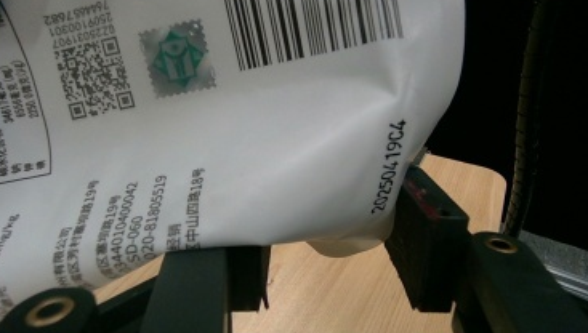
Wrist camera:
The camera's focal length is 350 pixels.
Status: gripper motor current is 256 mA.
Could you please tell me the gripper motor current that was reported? The reported gripper motor current is 256 mA.
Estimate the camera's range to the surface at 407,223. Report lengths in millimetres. 80
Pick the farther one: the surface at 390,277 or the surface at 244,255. surface at 390,277
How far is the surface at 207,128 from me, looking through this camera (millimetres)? 63
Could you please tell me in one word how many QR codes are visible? One
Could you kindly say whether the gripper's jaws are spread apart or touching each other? The gripper's jaws are spread apart.
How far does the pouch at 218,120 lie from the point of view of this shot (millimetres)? 63
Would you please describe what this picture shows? A white plastic package with printed Chinese text, a barcode and a QR code is seen close up by the black jaws of a gripper, with a light wooden surface below.
